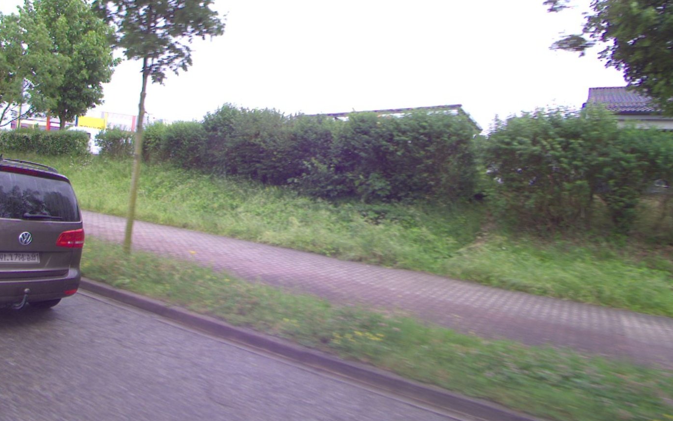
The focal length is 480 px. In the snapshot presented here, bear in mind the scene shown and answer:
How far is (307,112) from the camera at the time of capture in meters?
19.1

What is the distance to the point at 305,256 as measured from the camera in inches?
452

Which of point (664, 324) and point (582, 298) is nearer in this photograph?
point (664, 324)

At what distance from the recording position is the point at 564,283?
10.3 meters

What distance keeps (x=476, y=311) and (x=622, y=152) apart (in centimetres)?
795

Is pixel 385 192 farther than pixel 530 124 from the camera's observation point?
Yes

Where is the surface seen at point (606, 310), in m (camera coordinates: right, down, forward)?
(4.87, 1.74, 9.32)

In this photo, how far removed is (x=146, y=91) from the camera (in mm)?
7507

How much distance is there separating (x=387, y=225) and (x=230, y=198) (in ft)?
20.7

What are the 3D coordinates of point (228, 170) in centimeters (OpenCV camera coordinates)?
(-432, -154, 1882)

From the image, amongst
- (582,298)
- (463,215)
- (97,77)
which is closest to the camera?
(582,298)

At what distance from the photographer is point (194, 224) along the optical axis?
14.5 m

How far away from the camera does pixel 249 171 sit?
18055 millimetres

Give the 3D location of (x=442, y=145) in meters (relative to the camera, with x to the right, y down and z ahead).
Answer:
(2.95, -1.78, 14.02)

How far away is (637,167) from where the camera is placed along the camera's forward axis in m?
12.1

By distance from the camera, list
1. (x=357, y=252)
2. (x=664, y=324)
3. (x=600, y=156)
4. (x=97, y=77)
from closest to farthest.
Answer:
(x=664, y=324) < (x=357, y=252) < (x=600, y=156) < (x=97, y=77)

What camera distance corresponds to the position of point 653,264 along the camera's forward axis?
12115 mm

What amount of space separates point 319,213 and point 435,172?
3.74 metres

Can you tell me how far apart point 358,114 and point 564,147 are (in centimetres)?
624

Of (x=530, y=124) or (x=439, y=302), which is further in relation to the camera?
(x=530, y=124)

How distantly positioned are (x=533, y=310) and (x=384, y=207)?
6264 millimetres

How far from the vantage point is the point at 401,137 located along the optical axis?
14.8 meters

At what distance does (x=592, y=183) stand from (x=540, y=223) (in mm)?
1665
